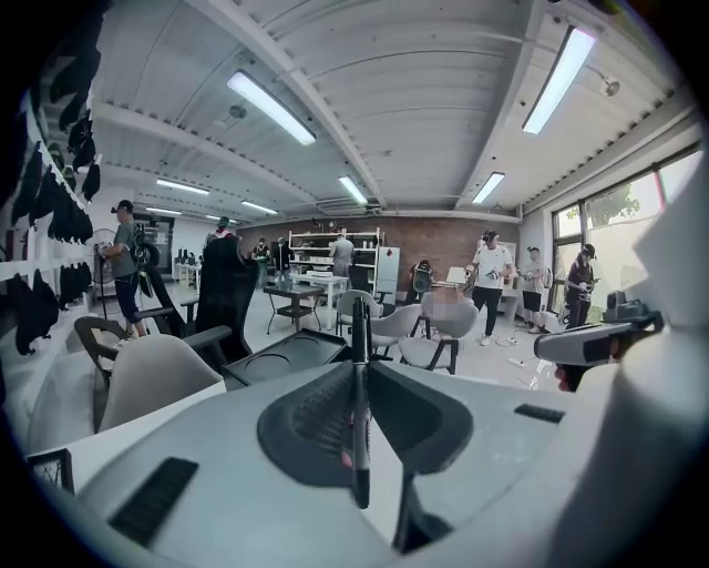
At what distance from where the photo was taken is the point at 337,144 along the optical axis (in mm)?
2124

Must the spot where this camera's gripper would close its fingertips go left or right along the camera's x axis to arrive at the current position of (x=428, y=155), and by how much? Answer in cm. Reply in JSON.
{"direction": "right", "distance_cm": 111.5}

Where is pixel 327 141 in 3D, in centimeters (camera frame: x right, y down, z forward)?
(-44.5, -208.5, 204.7)

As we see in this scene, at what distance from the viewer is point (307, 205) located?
4.487m

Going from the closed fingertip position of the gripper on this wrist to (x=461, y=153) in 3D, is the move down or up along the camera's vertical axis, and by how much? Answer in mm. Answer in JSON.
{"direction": "up", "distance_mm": 1982}

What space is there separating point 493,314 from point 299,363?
2821mm

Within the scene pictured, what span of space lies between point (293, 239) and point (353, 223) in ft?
6.453

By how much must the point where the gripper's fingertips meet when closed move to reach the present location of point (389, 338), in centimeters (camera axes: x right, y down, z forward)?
(25.0, 41.1, 117.7)

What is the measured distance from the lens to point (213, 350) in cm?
50.9

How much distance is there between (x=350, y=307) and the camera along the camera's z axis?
5.048 ft

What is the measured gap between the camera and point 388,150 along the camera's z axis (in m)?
2.191

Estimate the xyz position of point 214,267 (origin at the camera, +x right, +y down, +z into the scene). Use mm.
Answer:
(-849, -78, 815)

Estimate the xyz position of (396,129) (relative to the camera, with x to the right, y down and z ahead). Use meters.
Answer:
(0.507, -1.986, 1.708)

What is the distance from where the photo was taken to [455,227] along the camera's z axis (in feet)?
13.031

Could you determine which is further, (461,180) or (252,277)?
(461,180)

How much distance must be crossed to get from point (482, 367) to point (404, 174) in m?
3.383

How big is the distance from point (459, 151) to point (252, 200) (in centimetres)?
486.7

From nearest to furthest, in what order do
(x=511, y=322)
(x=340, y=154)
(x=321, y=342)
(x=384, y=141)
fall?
(x=321, y=342) → (x=384, y=141) → (x=340, y=154) → (x=511, y=322)

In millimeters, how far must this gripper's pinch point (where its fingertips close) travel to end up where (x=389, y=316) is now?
1090

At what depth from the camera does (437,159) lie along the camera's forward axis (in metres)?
2.208

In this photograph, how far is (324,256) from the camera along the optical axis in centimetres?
476.7

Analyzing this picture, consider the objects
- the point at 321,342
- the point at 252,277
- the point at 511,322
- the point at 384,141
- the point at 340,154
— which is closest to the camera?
the point at 321,342

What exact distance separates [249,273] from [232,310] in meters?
0.223

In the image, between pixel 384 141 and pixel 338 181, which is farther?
pixel 338 181

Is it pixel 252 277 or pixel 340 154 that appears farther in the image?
pixel 340 154

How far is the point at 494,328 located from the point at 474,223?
2.777 m

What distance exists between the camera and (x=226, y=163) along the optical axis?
2257mm
